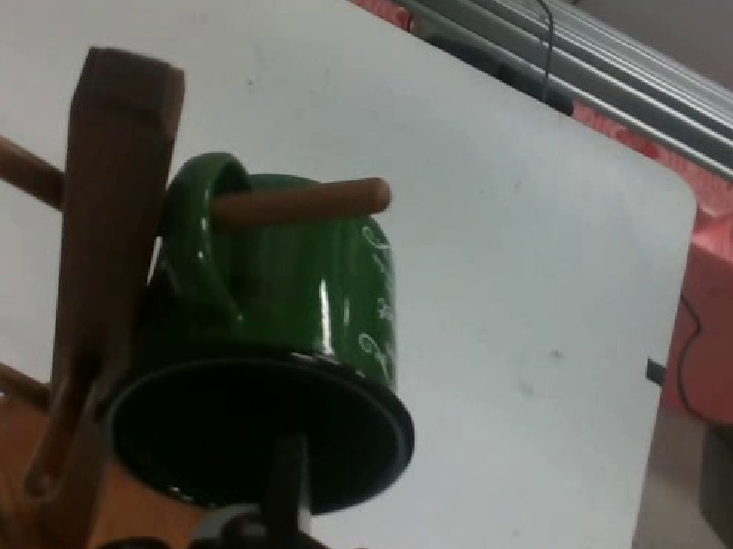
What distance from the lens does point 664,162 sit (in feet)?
3.706

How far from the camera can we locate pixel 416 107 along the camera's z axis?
2.330ft

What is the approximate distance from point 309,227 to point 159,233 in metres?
0.051

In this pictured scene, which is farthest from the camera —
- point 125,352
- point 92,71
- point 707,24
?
point 707,24

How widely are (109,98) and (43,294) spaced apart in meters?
0.360

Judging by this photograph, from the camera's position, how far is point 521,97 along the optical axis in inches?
29.71

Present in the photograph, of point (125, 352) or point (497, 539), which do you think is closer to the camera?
point (125, 352)

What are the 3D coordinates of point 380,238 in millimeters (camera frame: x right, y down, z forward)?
(5, -12, 296)

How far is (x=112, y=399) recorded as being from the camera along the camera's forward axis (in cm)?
25.2

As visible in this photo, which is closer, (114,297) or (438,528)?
(114,297)

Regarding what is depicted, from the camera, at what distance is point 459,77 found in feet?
2.441

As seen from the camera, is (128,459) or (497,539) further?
(497,539)

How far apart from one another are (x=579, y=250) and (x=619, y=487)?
186 millimetres

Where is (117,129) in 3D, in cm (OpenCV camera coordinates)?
(-5.5, -3.2, 20.0)

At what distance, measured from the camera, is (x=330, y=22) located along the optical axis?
0.734 metres

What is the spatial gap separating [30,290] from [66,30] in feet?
0.717

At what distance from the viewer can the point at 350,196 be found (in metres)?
0.227

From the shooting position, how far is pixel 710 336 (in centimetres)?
123.2

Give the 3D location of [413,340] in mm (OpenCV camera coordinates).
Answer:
(31, 43, 588)

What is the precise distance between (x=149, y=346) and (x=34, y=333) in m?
0.295

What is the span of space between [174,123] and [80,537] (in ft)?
0.954

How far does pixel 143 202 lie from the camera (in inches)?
8.64

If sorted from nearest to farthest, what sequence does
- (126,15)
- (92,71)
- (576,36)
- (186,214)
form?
(92,71) → (186,214) → (126,15) → (576,36)
